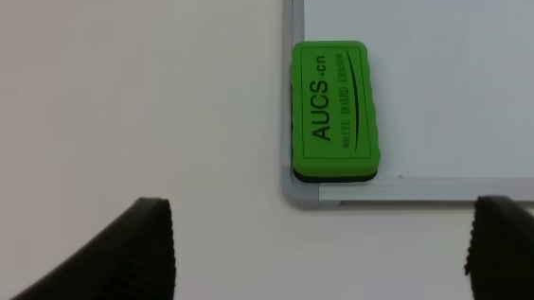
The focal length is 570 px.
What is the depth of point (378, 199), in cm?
39.9
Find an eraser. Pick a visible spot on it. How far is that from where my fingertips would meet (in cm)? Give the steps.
Where the fingertips would meet: at (324, 216), depth ≈ 12.4 cm
Eraser: at (332, 110), depth ≈ 41.4 cm
Forward = object depth - fingertip depth = 41.4 - 12.4 = 29.0 cm
Right of the fingertips ≈ 1.4 cm
Down from the fingertips ≈ -0.6 cm
Total distance = √(forward² + right² + down²) = √(29.0² + 1.4² + (-0.6)²) = 29.0 cm
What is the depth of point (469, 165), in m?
0.422
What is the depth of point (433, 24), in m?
0.506
